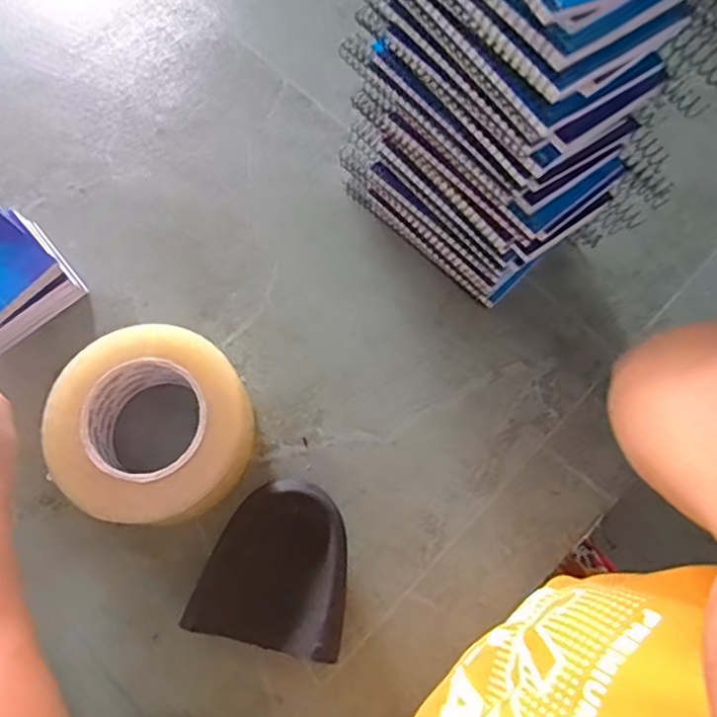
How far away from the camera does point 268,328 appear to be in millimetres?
475

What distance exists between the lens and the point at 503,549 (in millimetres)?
430

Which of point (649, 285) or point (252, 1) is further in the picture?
point (252, 1)

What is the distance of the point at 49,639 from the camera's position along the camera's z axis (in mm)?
399

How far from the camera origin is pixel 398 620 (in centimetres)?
41.1

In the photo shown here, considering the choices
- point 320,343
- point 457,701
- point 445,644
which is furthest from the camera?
point 320,343

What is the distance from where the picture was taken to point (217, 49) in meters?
0.563

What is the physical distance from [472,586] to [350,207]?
30.6 cm

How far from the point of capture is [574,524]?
437mm

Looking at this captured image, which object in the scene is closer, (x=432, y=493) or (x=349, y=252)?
(x=432, y=493)

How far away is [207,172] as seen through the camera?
0.516 meters

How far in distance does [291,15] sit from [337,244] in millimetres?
249

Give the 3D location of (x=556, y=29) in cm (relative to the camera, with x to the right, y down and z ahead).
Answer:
(8.8, -14.6, 27.0)

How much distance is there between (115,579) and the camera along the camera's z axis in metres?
0.413

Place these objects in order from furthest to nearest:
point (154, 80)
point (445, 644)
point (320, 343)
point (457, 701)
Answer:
point (154, 80)
point (320, 343)
point (445, 644)
point (457, 701)

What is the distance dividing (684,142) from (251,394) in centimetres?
41.6

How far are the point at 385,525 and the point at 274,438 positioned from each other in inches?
4.03

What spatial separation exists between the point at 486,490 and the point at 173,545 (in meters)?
0.226

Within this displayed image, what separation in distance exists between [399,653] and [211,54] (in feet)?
1.725

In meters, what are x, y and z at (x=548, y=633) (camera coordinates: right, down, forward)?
(0.093, 0.134, 0.297)

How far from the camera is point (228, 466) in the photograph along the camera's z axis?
16.06 inches

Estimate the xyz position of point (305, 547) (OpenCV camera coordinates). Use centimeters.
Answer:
(-3.5, 12.6, 40.5)

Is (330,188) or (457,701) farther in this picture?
(330,188)
